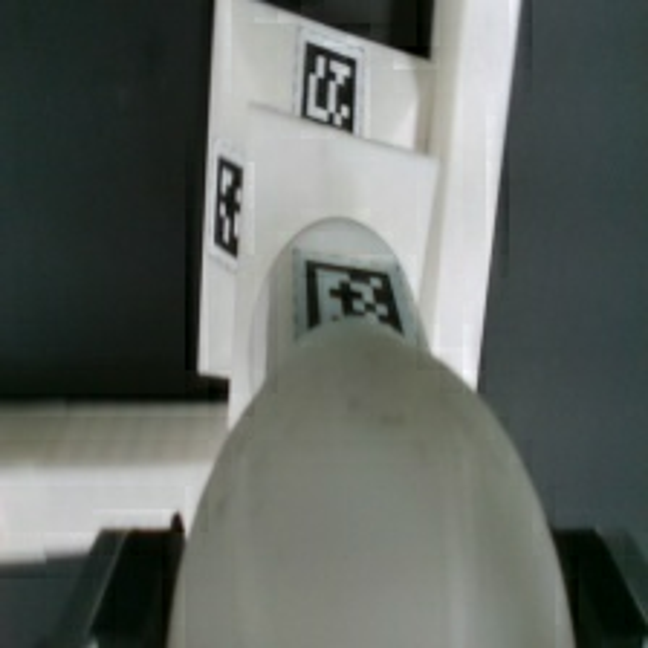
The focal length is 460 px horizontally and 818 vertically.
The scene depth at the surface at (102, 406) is 18.9 centimeters.
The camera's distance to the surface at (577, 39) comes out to 19.3 centimeters.
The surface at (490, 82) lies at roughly 16.1 centimeters from the camera.
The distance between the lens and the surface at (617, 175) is 20.8 centimeters.
